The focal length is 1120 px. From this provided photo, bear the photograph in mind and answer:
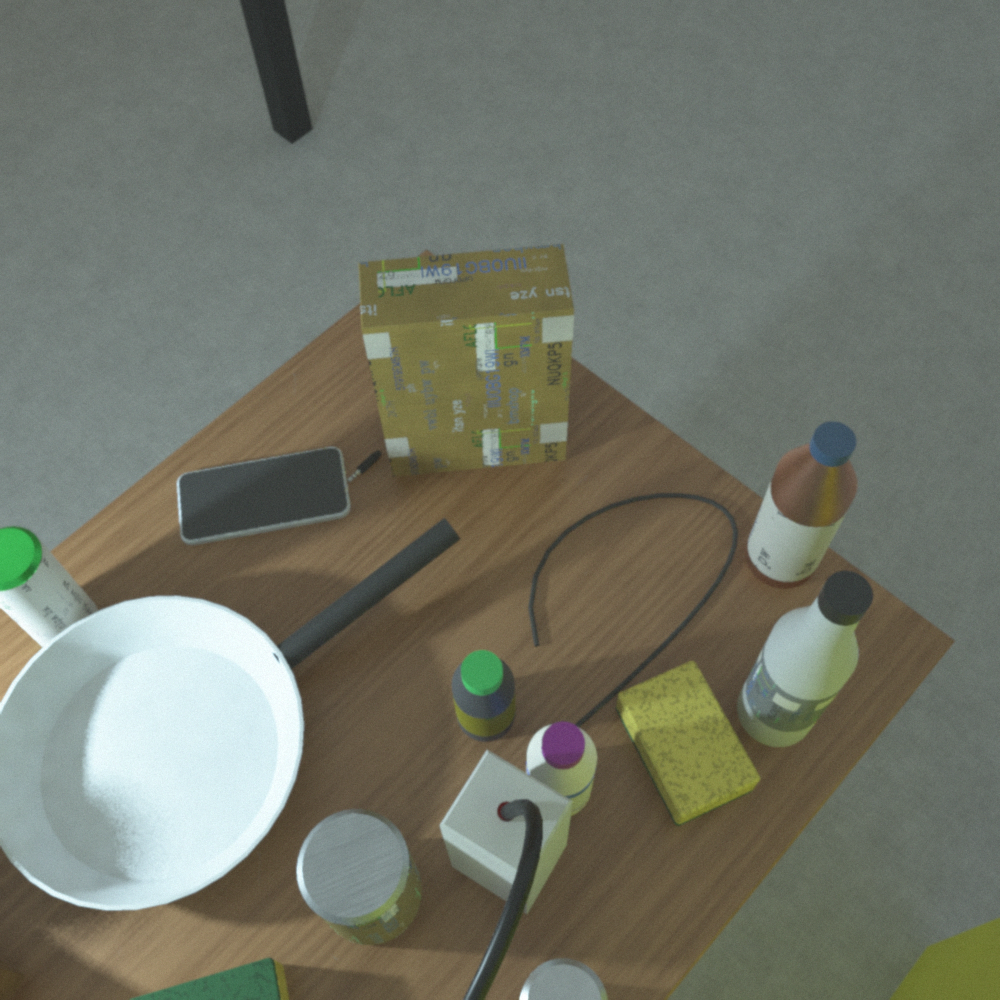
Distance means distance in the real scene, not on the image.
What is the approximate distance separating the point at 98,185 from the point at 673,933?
185.1cm

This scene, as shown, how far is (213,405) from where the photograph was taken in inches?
74.74

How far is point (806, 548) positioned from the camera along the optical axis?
0.872m

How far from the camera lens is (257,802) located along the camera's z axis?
859 mm

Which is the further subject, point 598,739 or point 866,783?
point 866,783

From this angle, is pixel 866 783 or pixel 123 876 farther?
pixel 866 783

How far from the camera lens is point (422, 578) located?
0.951m

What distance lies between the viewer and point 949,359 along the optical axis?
6.273 ft

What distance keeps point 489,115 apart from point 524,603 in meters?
1.532

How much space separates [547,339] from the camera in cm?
84.3

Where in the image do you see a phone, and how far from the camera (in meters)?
[262,495], 0.984 meters

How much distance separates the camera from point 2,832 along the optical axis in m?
0.815

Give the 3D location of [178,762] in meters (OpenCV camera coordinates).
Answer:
(-0.252, 0.206, 0.876)

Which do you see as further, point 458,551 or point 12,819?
point 458,551

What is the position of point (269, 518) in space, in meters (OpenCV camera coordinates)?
(-0.201, 0.016, 0.973)

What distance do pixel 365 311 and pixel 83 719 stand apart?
1.309ft

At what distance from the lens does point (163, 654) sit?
919mm

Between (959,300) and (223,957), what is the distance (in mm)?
1684
